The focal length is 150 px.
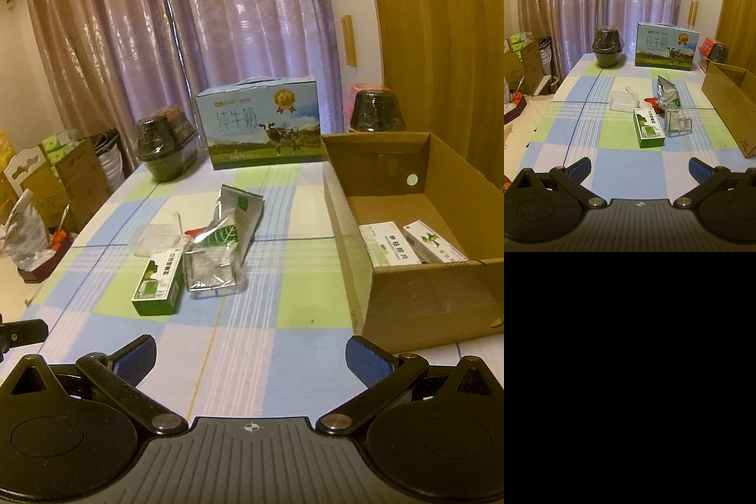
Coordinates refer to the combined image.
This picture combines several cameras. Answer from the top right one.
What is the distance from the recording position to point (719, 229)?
3.8 centimetres

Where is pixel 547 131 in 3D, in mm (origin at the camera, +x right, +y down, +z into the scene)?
(-229, 17, 368)

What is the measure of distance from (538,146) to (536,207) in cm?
34.3

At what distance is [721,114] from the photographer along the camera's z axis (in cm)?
42.9

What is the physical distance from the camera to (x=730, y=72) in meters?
0.480

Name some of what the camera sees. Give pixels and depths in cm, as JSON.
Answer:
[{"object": "green box", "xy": [648, 127], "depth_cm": 35.4}, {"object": "checked worktop", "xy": [623, 167], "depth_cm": 30.9}]

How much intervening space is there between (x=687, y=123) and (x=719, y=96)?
18.3cm

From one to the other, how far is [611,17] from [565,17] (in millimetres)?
494

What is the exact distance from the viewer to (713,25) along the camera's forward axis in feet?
2.165

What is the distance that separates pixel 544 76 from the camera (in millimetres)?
1269

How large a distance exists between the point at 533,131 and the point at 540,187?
0.816m

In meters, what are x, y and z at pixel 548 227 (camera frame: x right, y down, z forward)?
(-0.032, 0.039, 0.041)

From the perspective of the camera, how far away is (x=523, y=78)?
0.885 meters

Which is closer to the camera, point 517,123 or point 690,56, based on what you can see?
point 690,56

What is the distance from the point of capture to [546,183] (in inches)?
3.32

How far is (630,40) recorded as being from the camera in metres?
1.417

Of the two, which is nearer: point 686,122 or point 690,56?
point 686,122

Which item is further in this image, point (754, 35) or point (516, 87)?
point (516, 87)
